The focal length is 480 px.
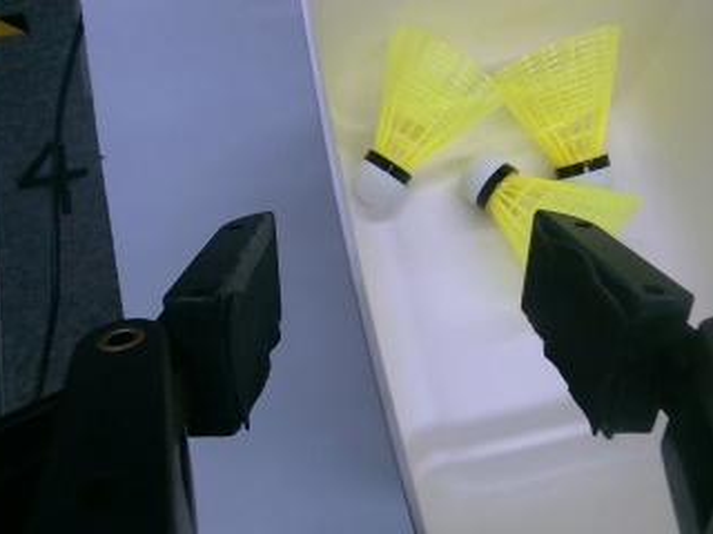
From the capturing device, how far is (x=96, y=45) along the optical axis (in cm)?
28.7

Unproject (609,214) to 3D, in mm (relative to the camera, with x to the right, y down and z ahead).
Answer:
(116, -24, 217)

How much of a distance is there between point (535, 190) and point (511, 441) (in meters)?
0.126

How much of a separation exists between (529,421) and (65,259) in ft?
3.189

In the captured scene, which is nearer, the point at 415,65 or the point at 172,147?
the point at 415,65

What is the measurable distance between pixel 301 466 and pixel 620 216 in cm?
19.6

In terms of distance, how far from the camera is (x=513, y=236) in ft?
0.767

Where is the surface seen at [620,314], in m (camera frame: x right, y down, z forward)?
(0.042, 0.008, 0.075)

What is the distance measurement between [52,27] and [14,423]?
1.265 meters

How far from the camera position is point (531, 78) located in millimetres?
229

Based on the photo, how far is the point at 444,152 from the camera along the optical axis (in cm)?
26.8

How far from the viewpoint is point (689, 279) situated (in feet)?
0.808

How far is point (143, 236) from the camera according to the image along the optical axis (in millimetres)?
268

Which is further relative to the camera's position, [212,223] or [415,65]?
[212,223]

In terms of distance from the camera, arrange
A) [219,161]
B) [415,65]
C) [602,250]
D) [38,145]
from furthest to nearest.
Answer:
[38,145] > [219,161] > [415,65] > [602,250]

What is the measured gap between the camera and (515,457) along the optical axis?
24.0 centimetres

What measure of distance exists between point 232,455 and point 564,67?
251 mm

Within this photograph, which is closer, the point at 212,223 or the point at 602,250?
the point at 602,250

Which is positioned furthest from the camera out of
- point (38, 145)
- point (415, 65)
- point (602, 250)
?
point (38, 145)

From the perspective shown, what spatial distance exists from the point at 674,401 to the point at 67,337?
1050 mm

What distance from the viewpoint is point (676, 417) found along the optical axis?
72 millimetres

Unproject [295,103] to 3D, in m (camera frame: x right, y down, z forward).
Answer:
(-0.035, -0.094, 0.278)

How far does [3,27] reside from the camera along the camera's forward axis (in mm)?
1044
